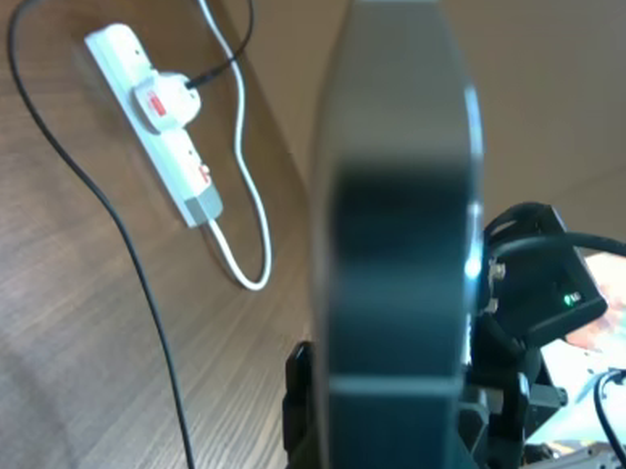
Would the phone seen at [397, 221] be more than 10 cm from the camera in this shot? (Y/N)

N

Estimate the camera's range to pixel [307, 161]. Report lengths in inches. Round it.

Approximately 37 in

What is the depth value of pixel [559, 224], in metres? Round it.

Approximately 0.25 m

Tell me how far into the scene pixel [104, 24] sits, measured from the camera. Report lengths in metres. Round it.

Approximately 0.54 m

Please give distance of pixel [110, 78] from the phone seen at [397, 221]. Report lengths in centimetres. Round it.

Approximately 52 cm

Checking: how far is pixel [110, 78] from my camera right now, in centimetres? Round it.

Approximately 51 cm

